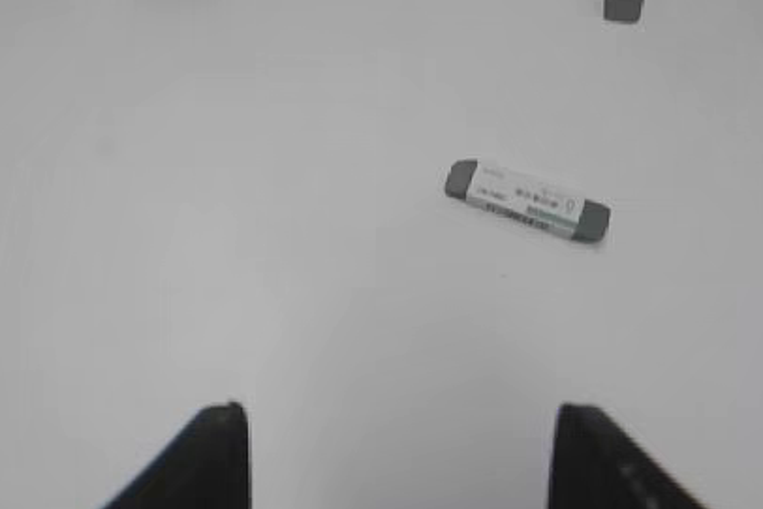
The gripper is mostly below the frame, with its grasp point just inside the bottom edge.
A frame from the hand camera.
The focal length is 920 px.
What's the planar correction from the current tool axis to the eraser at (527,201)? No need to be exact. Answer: right: 5 cm, down: 5 cm
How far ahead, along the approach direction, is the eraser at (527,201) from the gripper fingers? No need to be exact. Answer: roughly 24 cm
